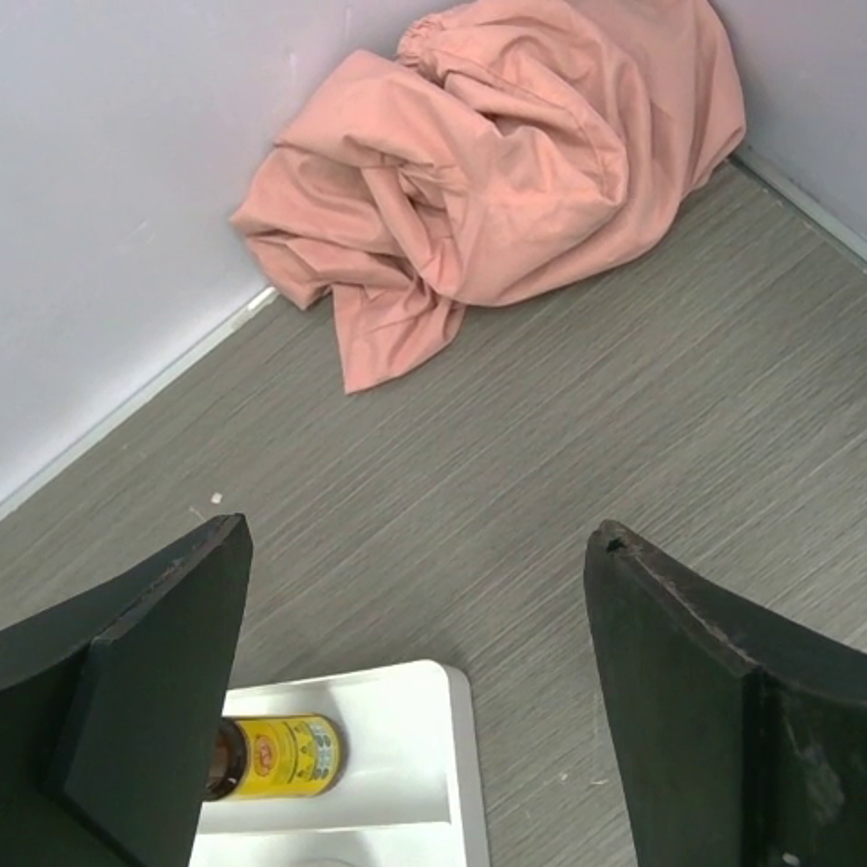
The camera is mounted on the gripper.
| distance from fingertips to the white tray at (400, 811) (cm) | 32.3 |
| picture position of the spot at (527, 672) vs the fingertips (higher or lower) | lower |
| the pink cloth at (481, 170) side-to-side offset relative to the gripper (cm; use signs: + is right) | 3.4 |
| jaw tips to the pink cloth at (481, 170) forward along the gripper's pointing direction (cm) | 30.6 |
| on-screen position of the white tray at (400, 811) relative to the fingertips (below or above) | below |
